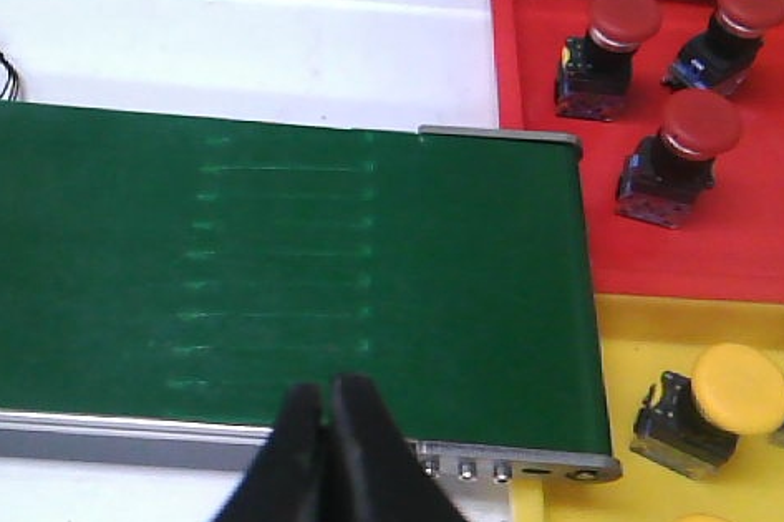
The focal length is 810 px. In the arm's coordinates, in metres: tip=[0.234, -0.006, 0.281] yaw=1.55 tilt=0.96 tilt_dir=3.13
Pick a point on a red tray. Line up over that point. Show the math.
Red tray: at (771, 236)
Going straight down, the gripper lands: below the picture
Error right in the picture ≈ 0.238 m
Error up in the picture ≈ 0.199 m
Picture right, in the arm's axes = (cos(yaw), sin(yaw)) = (cos(1.55), sin(1.55)) = (0.021, 1.000)
Picture up, in the arm's axes = (-sin(yaw), cos(yaw)) = (-1.000, 0.021)
Move = error right * picture right + error up * picture up = 0.238 * (0.021, 1.000) + 0.199 * (-1.000, 0.021) = (-0.194, 0.242) m
New position = tip + move = (0.234, -0.006) + (-0.194, 0.242) = (0.040, 0.236) m
Distance to move = sqrt((-0.194)^2 + 0.242^2) = 0.310 m
Lined up to begin with (within 0.02 m)? 0.310 >= 0.02, so no
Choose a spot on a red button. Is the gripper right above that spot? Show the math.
Red button: at (701, 120)
Going straight down, the gripper lands: below the picture
Error right in the picture ≈ 0.178 m
Error up in the picture ≈ 0.216 m
Picture right, in the arm's axes = (cos(yaw), sin(yaw)) = (cos(1.55), sin(1.55)) = (0.021, 1.000)
Picture up, in the arm's axes = (-sin(yaw), cos(yaw)) = (-1.000, 0.021)
Move = error right * picture right + error up * picture up = 0.178 * (0.021, 1.000) + 0.216 * (-1.000, 0.021) = (-0.212, 0.183) m
New position = tip + move = (0.234, -0.006) + (-0.212, 0.183) = (0.022, 0.177) m
Distance to move = sqrt((-0.212)^2 + 0.183^2) = 0.280 m
Lined up (within 0.02 m)? 0.280 >= 0.02, so no
